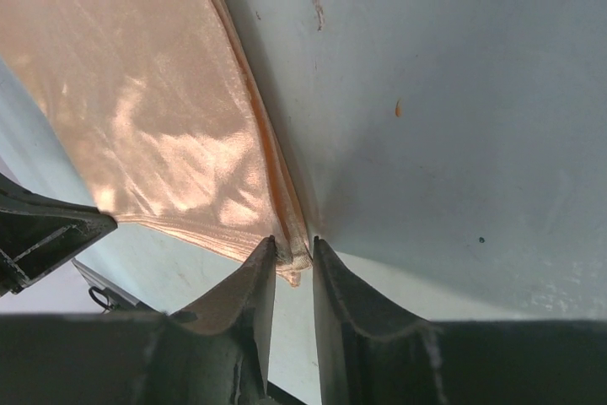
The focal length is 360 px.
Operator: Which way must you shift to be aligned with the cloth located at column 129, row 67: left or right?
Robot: Horizontally, the cloth located at column 129, row 67 is offset from the gripper to the left.
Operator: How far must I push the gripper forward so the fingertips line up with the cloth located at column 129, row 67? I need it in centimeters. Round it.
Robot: For the fingertips to be even with the cloth located at column 129, row 67, the arm must advance 8 cm.
